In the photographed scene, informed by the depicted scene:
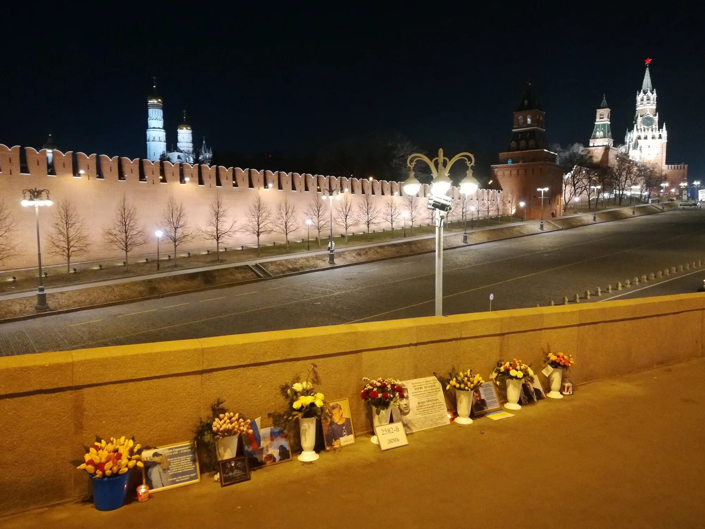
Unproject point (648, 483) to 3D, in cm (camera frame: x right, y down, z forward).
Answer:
(230, 170, 392)

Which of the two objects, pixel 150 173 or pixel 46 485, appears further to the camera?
pixel 150 173

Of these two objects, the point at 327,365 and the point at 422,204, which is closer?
the point at 327,365

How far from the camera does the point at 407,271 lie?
26.2m

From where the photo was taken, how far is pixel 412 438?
4866mm

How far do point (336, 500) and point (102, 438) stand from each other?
1.86 m

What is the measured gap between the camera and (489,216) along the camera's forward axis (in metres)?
53.6

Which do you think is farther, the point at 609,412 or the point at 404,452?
the point at 609,412

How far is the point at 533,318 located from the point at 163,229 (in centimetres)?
2733

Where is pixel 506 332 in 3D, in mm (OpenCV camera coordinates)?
(1775, 781, 5846)

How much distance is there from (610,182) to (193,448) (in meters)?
81.9

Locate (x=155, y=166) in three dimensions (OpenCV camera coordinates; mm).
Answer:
(-11508, -5714, 29701)

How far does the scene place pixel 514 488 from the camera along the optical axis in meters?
3.85

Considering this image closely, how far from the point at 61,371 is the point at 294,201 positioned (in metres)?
33.2

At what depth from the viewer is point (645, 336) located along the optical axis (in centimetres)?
695

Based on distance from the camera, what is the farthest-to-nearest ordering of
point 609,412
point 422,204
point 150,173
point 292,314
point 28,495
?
1. point 422,204
2. point 150,173
3. point 292,314
4. point 609,412
5. point 28,495

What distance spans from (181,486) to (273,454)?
77cm

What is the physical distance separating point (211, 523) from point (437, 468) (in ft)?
6.02

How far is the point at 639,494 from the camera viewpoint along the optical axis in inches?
148

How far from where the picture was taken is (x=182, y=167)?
3119 cm

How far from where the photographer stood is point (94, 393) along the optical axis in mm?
3894

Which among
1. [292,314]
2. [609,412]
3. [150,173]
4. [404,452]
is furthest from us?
[150,173]

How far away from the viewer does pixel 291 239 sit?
1439 inches
